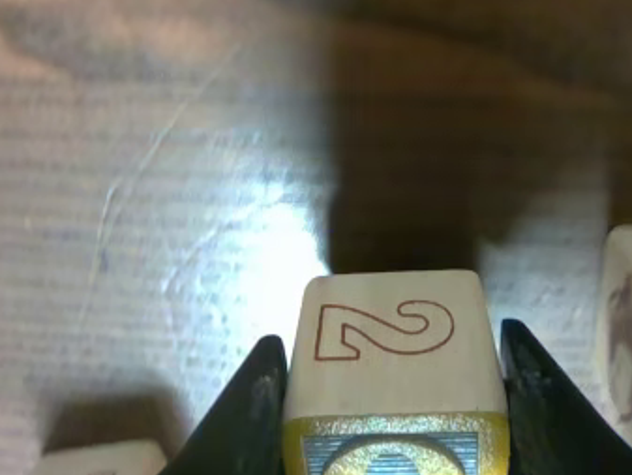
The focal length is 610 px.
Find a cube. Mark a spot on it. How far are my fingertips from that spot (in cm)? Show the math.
Where the fingertips would meet: pixel (375, 386), depth ≈ 9.5 cm
Cube: pixel (396, 402), depth ≈ 7.8 cm
Ahead = object depth - fingertip depth = 7.8 - 9.5 = -1.7 cm
Right of the fingertips ≈ 0.3 cm
Down from the fingertips ≈ -0.4 cm
Straight-line distance = √(ahead² + right² + down²) = √((-1.7)² + 0.3² + (-0.4)²) = 1.8 cm
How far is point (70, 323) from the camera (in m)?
0.125
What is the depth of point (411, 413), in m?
0.077
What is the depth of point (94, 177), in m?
0.115
